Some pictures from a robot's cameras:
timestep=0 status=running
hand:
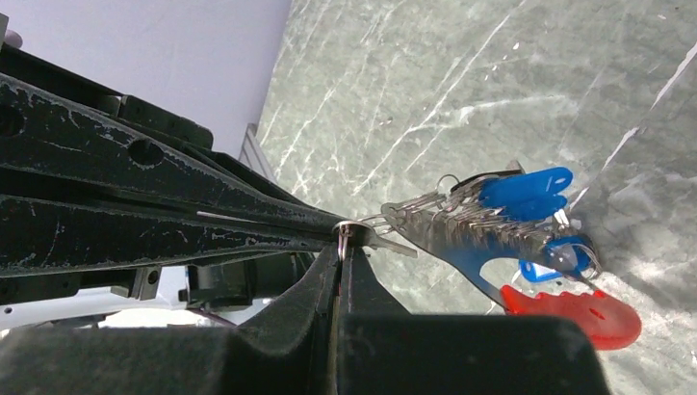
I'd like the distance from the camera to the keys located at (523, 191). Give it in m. 0.198 m
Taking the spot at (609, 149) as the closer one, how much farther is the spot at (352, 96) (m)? 0.231 m
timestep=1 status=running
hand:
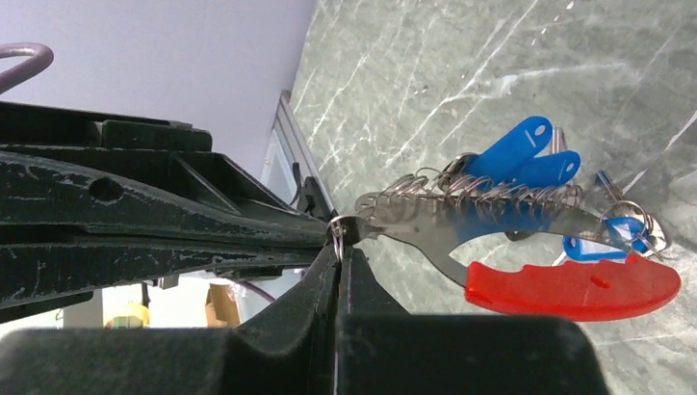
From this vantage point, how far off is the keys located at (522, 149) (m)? 0.178 m
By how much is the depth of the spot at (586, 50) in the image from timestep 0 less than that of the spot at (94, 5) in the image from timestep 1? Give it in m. 0.290 m
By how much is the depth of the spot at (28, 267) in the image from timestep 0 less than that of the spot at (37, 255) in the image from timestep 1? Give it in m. 0.021 m
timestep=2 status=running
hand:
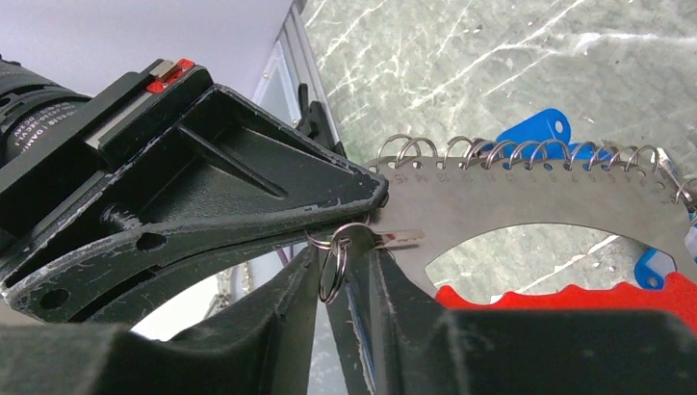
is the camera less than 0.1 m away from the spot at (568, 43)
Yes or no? no
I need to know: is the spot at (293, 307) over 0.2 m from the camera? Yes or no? no
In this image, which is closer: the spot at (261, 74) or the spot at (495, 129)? the spot at (495, 129)
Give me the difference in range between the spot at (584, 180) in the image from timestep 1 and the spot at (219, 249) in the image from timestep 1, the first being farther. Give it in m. 0.093 m
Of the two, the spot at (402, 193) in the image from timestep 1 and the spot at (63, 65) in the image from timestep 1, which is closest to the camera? the spot at (402, 193) in the image from timestep 1
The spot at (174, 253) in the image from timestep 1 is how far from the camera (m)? 0.144 m
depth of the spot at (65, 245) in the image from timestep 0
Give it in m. 0.113 m
